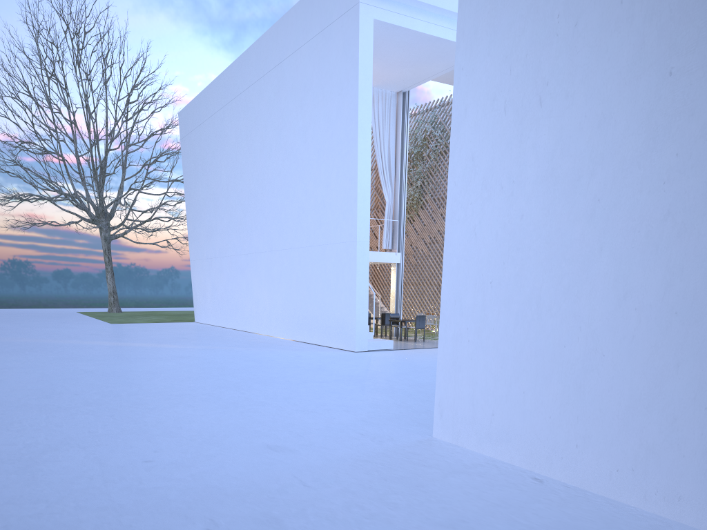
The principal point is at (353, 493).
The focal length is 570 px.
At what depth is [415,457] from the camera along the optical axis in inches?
116

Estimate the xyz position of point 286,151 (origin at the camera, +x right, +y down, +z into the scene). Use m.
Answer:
(-0.99, -5.08, 8.43)

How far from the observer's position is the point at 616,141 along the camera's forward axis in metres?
2.12

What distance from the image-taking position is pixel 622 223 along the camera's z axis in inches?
84.5

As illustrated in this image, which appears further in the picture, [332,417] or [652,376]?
[332,417]

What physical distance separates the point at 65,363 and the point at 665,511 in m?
6.25

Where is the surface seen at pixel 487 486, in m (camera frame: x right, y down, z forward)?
(0.59, -0.03, 2.51)

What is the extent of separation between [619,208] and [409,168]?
1086 centimetres

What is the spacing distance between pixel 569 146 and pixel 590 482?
4.48ft

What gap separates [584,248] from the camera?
2300 mm

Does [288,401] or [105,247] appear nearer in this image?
[288,401]

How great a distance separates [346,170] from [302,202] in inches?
52.2

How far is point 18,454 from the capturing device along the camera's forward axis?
2.92 metres

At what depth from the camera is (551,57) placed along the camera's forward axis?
2286 mm

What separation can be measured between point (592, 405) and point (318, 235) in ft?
22.0

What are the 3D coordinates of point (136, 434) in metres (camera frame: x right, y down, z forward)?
(-1.28, -0.35, 3.34)

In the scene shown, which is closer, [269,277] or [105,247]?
[269,277]

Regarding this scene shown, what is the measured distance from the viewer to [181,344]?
850 centimetres

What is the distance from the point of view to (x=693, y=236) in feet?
6.36

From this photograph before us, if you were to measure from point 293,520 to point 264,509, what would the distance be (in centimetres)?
17

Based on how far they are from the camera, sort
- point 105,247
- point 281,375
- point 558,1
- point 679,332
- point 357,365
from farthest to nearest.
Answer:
point 105,247
point 357,365
point 281,375
point 558,1
point 679,332

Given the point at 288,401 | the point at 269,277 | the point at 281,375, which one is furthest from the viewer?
the point at 269,277

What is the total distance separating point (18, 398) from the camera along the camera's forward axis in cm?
435
